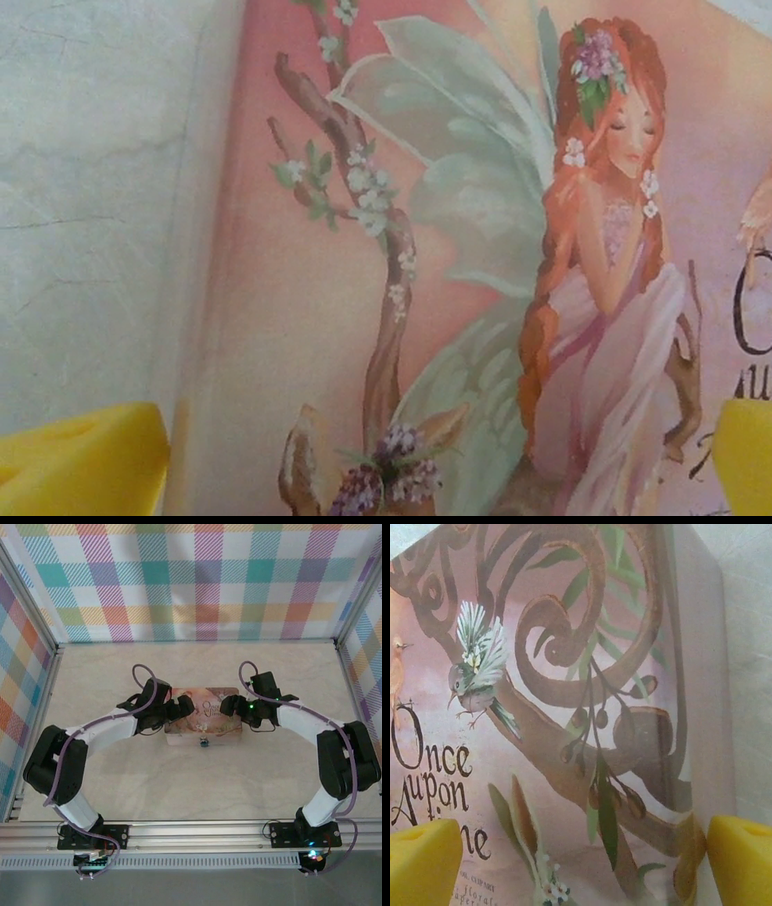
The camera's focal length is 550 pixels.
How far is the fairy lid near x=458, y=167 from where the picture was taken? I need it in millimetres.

88 mm

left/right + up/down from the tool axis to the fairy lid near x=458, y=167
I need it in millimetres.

Right: 3 mm and up: 42 mm

